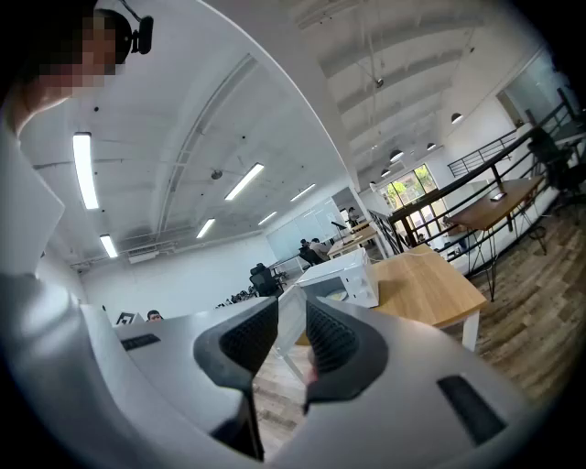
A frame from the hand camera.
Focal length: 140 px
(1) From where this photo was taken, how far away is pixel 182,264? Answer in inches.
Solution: 158.7
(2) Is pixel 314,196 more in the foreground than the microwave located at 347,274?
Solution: no
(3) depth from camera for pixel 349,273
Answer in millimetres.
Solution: 646
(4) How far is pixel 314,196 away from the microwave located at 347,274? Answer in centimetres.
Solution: 565.5
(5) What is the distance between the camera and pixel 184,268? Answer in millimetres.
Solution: 4014
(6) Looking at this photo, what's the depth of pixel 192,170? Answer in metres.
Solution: 2.502
